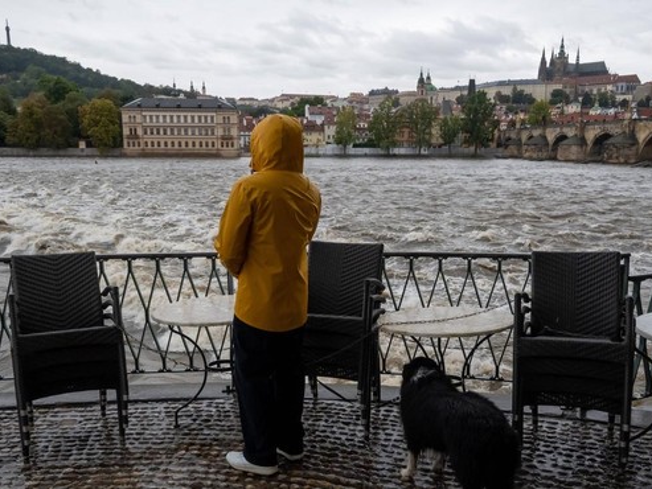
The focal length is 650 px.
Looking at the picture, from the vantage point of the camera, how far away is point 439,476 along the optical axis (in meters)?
3.51

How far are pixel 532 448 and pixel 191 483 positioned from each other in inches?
78.8

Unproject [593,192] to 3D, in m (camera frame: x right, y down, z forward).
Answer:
(17.02, -3.33, 40.70)

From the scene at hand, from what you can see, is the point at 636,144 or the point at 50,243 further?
the point at 636,144

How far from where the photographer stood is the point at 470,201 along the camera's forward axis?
36163 millimetres

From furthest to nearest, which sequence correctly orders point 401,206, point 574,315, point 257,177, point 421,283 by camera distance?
point 401,206 > point 421,283 > point 574,315 > point 257,177

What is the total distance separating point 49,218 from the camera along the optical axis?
84.9 feet

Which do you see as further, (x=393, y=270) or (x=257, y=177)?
(x=393, y=270)

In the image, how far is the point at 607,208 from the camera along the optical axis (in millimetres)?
32210

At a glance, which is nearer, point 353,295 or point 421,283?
point 353,295

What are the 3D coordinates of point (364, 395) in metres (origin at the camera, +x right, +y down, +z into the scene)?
(0.24, 0.94, 3.99)

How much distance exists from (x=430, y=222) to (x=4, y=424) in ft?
79.6

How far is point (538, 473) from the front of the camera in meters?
3.56

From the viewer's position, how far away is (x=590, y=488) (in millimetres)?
3380

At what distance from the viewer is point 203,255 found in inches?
212

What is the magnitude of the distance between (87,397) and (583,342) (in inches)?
132

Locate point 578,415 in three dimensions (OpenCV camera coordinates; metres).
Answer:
(1.68, 1.14, 4.25)

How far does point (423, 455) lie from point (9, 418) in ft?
9.06

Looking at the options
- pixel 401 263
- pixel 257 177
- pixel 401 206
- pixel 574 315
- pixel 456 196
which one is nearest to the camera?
pixel 257 177

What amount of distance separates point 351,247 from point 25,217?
2592cm

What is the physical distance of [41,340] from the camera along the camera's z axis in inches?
147

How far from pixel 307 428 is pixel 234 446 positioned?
0.50 m

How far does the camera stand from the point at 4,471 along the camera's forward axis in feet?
12.0
